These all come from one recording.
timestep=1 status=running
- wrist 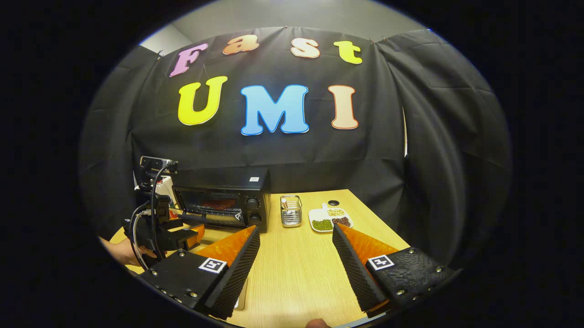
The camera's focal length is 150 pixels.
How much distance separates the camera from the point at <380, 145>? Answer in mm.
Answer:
759 mm
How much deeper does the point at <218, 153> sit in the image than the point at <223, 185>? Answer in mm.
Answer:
320 mm
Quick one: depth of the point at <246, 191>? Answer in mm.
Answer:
400 mm
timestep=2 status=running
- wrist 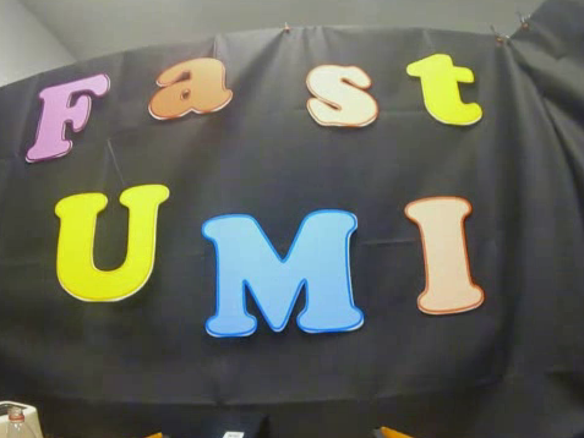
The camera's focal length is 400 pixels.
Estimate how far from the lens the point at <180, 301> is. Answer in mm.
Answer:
880 mm
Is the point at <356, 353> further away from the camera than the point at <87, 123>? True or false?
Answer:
false
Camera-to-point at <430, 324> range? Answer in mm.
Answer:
812 mm
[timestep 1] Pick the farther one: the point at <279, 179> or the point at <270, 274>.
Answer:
the point at <279, 179>
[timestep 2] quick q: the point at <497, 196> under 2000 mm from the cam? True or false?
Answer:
true
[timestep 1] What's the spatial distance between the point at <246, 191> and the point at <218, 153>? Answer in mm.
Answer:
469 mm
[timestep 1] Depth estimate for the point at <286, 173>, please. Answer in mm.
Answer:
776 mm
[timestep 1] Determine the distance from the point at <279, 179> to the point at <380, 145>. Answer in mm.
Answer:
629 mm
